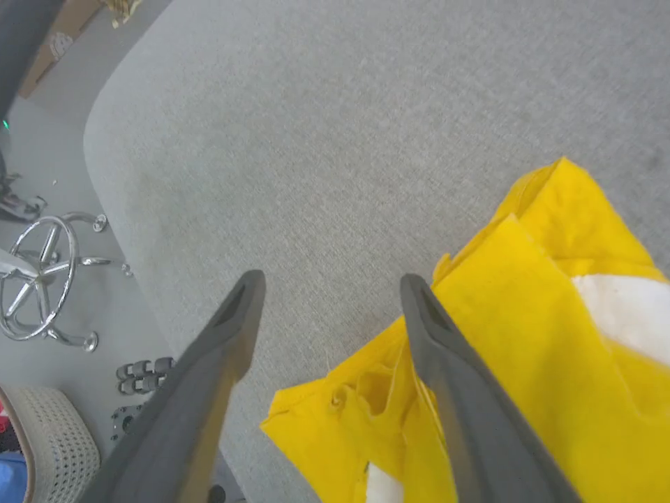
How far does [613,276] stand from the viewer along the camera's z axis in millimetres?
129

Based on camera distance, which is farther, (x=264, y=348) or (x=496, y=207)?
(x=264, y=348)

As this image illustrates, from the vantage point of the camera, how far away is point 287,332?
19.8 centimetres

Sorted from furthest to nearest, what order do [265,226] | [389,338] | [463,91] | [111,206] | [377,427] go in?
[111,206], [265,226], [463,91], [389,338], [377,427]

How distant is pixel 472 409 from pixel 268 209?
0.591ft

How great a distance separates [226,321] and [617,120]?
19.4cm

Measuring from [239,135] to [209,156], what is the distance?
29mm

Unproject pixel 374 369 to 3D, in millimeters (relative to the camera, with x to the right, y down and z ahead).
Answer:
(19, 57, 167)

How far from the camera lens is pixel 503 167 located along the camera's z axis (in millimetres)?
174

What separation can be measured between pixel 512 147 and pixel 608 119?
0.043 meters

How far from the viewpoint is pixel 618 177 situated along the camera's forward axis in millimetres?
155

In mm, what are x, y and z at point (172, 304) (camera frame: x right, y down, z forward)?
(-115, 37, 237)

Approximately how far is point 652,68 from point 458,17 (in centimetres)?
10.5

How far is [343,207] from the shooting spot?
0.200m

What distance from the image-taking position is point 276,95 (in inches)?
9.64

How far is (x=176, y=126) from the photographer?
0.922ft

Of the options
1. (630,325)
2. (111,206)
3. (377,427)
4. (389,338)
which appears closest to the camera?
(630,325)

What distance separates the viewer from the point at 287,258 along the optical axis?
207 mm

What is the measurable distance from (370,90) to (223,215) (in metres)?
0.127

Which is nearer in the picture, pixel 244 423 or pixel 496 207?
pixel 496 207

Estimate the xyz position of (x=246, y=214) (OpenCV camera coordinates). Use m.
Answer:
(-0.059, -0.025, 0.229)

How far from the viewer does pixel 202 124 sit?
269 millimetres

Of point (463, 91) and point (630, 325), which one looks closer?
point (630, 325)
